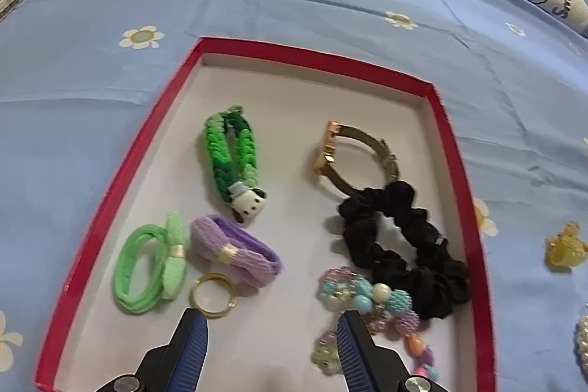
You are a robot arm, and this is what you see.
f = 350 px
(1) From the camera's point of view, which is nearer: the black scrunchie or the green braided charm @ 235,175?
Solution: the black scrunchie
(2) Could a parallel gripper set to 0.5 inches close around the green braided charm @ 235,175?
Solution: nope
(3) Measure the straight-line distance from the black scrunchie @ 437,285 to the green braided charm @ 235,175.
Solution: 5 inches
